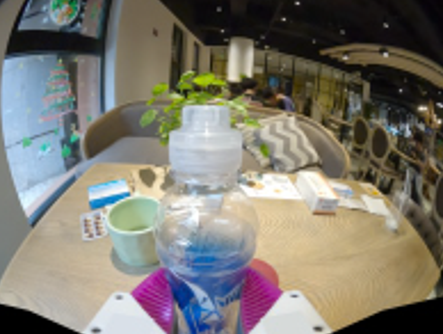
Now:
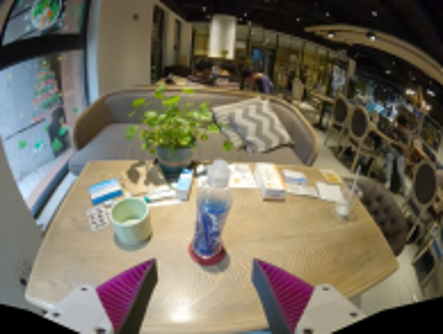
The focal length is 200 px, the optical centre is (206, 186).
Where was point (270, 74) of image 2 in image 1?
[291, 97]
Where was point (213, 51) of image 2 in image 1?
[232, 75]
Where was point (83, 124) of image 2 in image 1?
[95, 132]
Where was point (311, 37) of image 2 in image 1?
[326, 60]
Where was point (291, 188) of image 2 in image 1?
[339, 201]
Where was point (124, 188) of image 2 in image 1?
[133, 191]
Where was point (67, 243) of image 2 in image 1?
[47, 253]
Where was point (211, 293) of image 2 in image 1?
out of view
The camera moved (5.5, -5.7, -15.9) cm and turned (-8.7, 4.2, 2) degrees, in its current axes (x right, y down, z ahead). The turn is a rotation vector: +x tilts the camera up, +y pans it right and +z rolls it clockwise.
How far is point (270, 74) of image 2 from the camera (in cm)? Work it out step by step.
Match in image 1: (291, 97)
Lens distortion: too large to triangulate
Depth by eye ≈ 550.1 cm
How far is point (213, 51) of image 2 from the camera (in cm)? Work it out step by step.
Match in image 1: (232, 75)
Lens distortion: too large to triangulate
Depth by eye ≈ 432.3 cm
